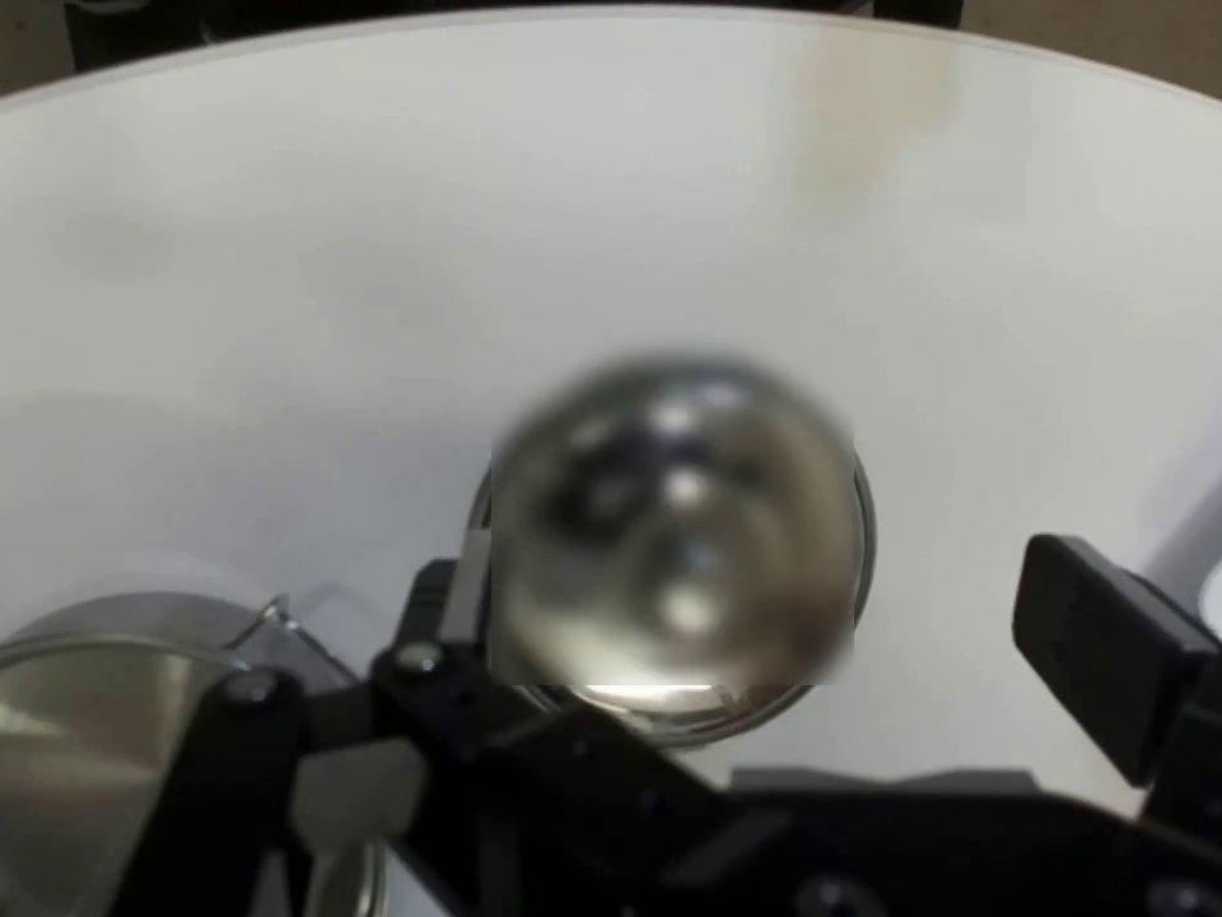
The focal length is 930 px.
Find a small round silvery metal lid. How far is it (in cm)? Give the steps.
Pixel: (676, 494)
Edge pixels: (674, 359), (686, 745)
Size in pixels = √((686 − 674)² + (745 − 359)²) = 386 px
Real size ≈ 9.0 cm
Distance from the camera = focal length × real size / size in pixels = 930 × 9.0 / 386 = 21.7 cm
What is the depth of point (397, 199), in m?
0.190
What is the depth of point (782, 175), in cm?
19.9
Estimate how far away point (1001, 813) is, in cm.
9.4
